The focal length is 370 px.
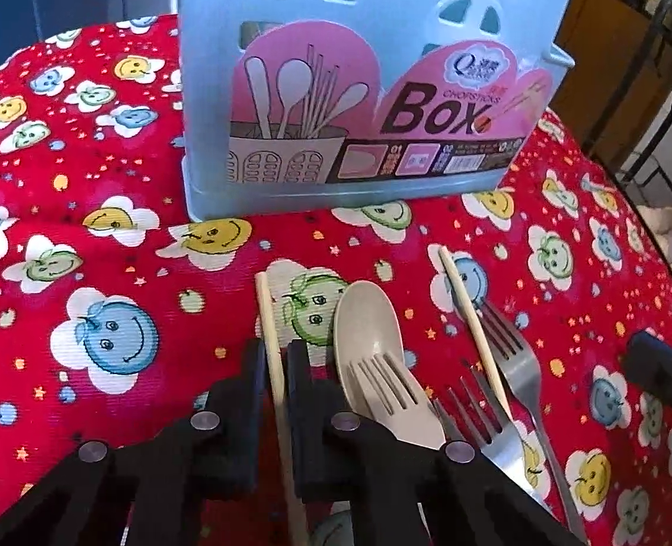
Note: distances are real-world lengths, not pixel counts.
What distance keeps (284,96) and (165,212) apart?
3.36 inches

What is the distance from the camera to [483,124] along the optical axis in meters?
0.15

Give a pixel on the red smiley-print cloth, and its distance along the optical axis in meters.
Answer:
(50, 181), 0.144 meters

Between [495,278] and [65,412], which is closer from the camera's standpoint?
[65,412]

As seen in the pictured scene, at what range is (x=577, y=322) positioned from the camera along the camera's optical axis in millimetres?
170

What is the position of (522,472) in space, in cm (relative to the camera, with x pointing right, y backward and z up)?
(7.7, -11.7, -7.9)

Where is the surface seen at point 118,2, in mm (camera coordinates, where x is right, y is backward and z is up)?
(-533, -628, 705)

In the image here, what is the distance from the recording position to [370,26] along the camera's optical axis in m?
0.09

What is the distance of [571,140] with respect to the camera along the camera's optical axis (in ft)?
1.02

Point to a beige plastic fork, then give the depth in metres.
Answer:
(397, 403), 0.114 metres

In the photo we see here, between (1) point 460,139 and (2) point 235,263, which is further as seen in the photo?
(1) point 460,139

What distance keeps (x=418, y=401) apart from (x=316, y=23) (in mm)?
122

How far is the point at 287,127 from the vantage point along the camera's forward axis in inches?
4.68

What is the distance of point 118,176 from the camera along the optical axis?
0.520ft

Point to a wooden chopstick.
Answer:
[281, 400]

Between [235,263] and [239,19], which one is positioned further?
[235,263]

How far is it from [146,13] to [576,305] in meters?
1.25

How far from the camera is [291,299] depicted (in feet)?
0.42

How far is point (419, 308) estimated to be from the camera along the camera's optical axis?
0.15 meters

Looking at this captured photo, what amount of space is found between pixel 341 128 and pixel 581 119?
0.96 meters
